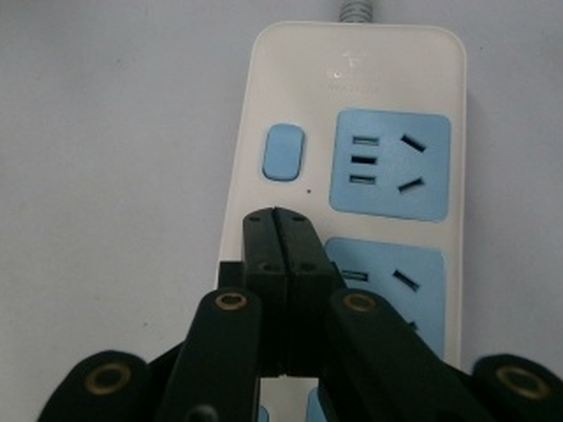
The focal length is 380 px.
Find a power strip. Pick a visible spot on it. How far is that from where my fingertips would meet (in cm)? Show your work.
Where the fingertips would meet: at (263, 233), depth ~ 11.2 cm
Power strip: at (349, 157), depth ~ 11.8 cm
Ahead = object depth - fingertip depth = 11.8 - 11.2 = 0.6 cm
Right of the fingertips ~ 2.7 cm
Down from the fingertips ~ -2.3 cm
Straight-line distance = sqrt(ahead**2 + right**2 + down**2) = sqrt(0.6**2 + 2.7**2 + (-2.3)**2) = 3.6 cm
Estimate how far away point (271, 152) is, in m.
0.122
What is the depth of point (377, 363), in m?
0.056
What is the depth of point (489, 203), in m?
0.138
